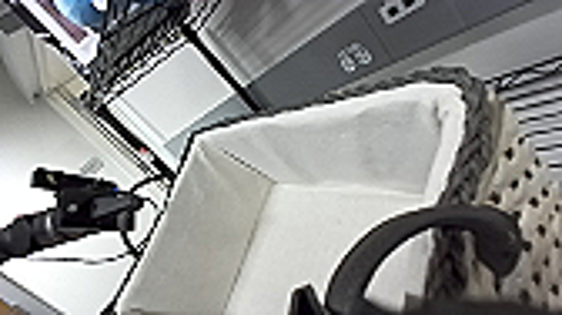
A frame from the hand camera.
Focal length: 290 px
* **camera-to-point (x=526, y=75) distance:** 1.6ft
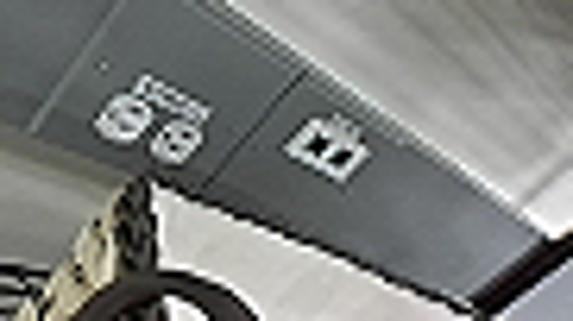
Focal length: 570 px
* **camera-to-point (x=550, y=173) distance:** 2.1ft
